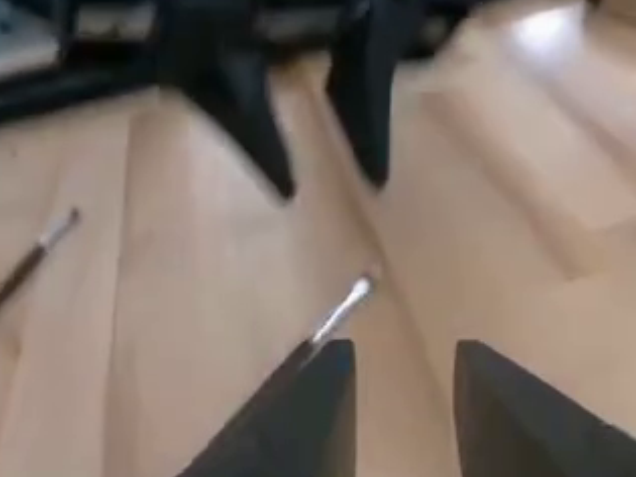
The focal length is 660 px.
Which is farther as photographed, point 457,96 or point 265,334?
point 457,96

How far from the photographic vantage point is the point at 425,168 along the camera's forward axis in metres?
0.375

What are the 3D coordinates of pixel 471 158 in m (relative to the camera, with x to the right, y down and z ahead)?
(0.088, -0.046, 0.375)

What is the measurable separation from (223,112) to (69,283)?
0.508 feet

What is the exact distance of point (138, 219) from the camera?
39.2 centimetres

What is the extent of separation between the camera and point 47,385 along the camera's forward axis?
0.299 metres

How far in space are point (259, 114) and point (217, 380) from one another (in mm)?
115

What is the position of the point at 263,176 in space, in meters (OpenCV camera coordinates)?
(-0.020, -0.022, 0.243)

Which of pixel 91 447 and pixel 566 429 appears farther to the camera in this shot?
pixel 91 447

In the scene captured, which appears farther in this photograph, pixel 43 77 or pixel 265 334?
pixel 43 77

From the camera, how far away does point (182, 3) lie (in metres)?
0.234

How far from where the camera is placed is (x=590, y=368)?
247 millimetres

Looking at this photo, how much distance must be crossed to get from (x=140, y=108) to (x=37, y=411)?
0.286m

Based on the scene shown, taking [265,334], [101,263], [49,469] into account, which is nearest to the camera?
[49,469]

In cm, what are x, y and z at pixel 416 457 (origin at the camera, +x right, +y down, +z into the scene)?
(3.6, 7.9, 23.3)

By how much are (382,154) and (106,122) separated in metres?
0.314

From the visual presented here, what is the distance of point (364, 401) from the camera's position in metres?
0.257

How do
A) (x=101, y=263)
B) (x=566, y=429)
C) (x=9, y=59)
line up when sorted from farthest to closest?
(x=9, y=59) → (x=101, y=263) → (x=566, y=429)

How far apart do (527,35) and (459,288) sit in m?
0.275

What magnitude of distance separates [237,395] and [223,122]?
111 mm

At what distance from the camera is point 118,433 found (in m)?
0.269

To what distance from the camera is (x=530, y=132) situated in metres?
0.384

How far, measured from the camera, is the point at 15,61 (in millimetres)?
607
